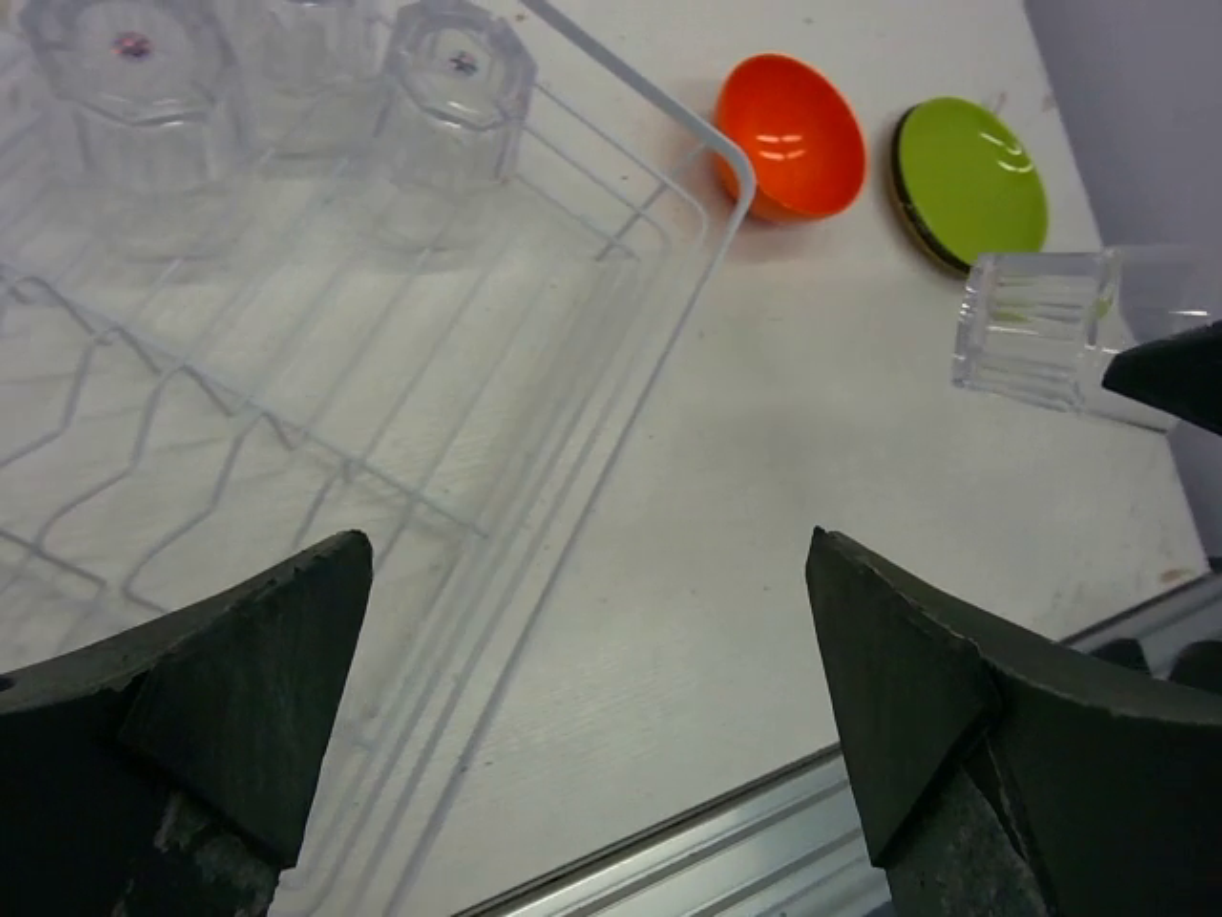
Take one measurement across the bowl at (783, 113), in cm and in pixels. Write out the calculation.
Real span ≈ 11.0 cm
Opposite edges: (760, 55), (825, 217)
Span in the image = √((825 - 760)² + (217 - 55)²) = 175 px
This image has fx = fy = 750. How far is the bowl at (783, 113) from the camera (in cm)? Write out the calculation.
Depth = focal length × real span / span in the image = 750 × 11.0 / 175 = 47.1 cm
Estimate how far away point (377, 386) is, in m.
0.385
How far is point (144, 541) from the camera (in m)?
0.330
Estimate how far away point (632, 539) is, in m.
0.428
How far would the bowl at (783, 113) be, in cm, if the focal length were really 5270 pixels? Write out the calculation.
Depth = focal length × real span / span in the image = 5270 × 11.0 / 175 = 331.3 cm
